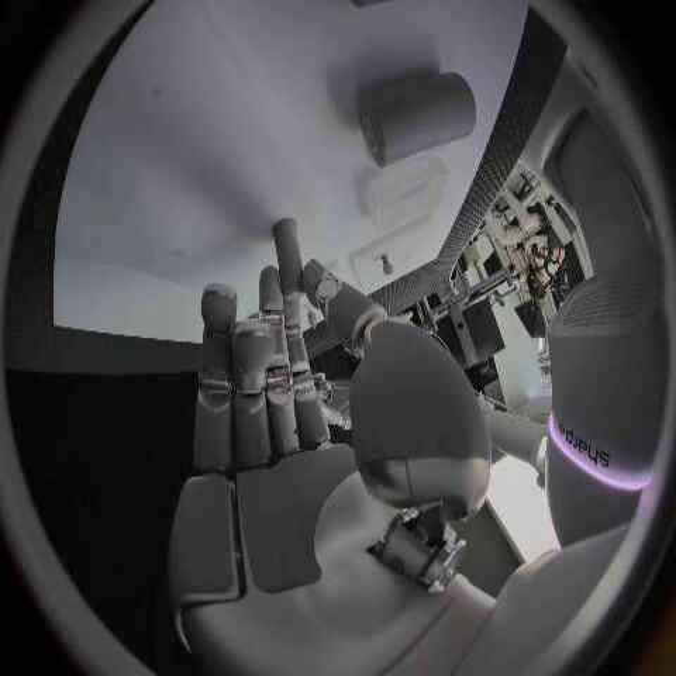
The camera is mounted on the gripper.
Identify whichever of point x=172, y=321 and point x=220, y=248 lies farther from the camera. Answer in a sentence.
It would be point x=172, y=321.

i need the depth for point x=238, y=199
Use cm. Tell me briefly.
About 9 centimetres from the camera.

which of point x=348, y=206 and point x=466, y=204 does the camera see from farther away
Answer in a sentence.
Point x=466, y=204 is the farther one.

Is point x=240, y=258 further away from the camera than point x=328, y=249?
No.

